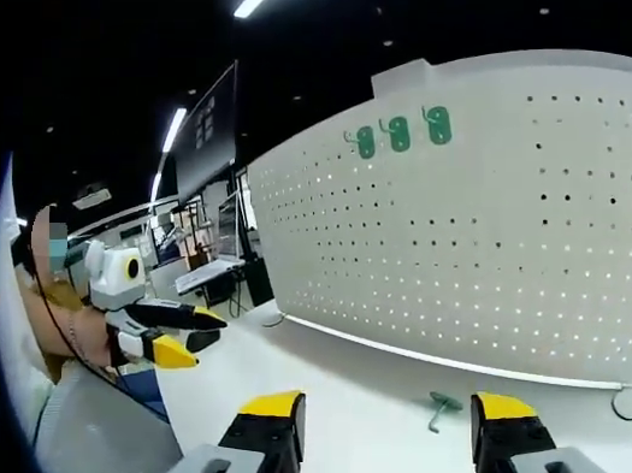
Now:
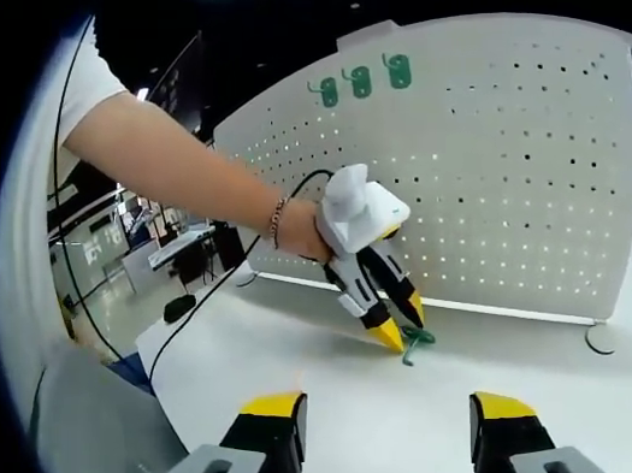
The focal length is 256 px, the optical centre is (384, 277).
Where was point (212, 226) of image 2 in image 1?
[242, 260]
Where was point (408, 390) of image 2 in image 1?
[429, 456]
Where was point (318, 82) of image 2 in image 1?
[354, 131]
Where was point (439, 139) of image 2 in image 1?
[478, 200]
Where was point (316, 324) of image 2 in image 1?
[339, 377]
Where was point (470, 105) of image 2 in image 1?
[510, 164]
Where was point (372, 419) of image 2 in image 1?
out of view
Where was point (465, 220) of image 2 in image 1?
[500, 286]
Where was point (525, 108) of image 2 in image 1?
[565, 168]
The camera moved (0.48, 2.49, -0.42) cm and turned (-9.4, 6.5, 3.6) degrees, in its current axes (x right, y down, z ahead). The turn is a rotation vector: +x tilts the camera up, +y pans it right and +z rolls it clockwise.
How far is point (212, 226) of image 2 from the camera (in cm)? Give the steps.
Match in image 1: (242, 260)
Lens distortion: too large to triangulate
Depth by eye ≈ 73.3 cm
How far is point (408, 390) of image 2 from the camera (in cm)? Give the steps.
Match in image 1: (429, 456)
Lens distortion: too large to triangulate
Depth by eye ≈ 24.3 cm
